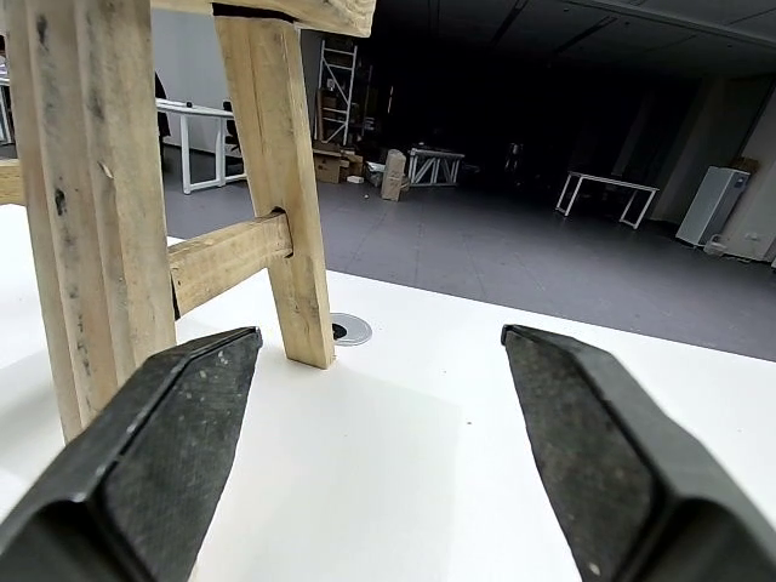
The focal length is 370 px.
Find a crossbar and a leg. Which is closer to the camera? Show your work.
Crossbar: at (232, 257), depth ≈ 18.8 cm
Leg: at (85, 206), depth ≈ 11.6 cm
Compare the depths: 11.6 < 18.8
Closer to the camera: leg
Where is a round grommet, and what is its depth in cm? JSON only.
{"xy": [349, 326], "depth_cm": 34.2}
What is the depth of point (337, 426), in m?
0.233
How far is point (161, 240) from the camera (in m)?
0.134
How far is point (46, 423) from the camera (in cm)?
20.0
